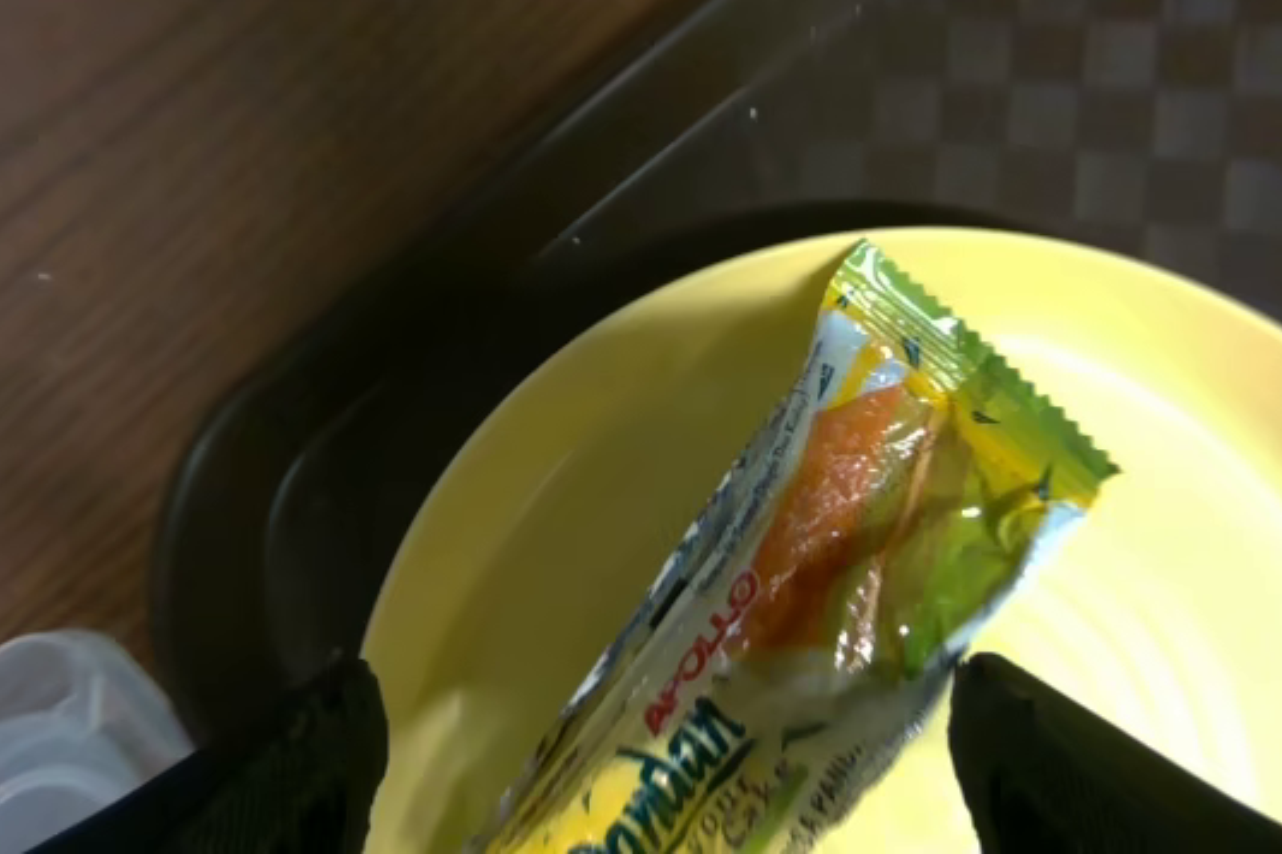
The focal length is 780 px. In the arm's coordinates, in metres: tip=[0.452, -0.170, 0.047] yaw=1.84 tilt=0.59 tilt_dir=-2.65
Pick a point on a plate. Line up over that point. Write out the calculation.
Plate: at (1218, 617)
Where the gripper would land: (673, 667)
Offset right in the image ≈ 0.087 m
Offset up in the image ≈ 0.006 m
Image right, in the arm's axes = (cos(yaw), sin(yaw)) = (cos(1.84), sin(1.84)) = (-0.266, 0.964)
Image up, in the arm's axes = (-sin(yaw), cos(yaw)) = (-0.964, -0.266)
Move = offset right × image right + offset up × image up = 0.087 × (-0.266, 0.964) + 0.006 × (-0.964, -0.266) = (-0.029, 0.082) m
Target = tip + move = (0.452, -0.170) + (-0.029, 0.082) = (0.423, -0.088) m
Distance to move = √((-0.029)² + 0.082²) = 0.087 m
Lined up before the move (within 0.02 m)? 0.087 ≥ 0.02, so no
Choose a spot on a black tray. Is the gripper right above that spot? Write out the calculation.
Black tray: at (1083, 111)
Where the gripper would land: (673, 667)
Offset right in the image ≈ 0.071 m
Offset up in the image ≈ 0.095 m
Image right, in the arm's axes = (cos(yaw), sin(yaw)) = (cos(1.84), sin(1.84)) = (-0.266, 0.964)
Image up, in the arm's axes = (-sin(yaw), cos(yaw)) = (-0.964, -0.266)
Move = offset right × image right + offset up × image up = 0.071 × (-0.266, 0.964) + 0.095 × (-0.964, -0.266) = (-0.110, 0.043) m
Target = tip + move = (0.452, -0.170) + (-0.110, 0.043) = (0.342, -0.127) m
Distance to move = √((-0.110)² + 0.043²) = 0.118 m
Lined up (within 0.02 m)? 0.118 ≥ 0.02, so no
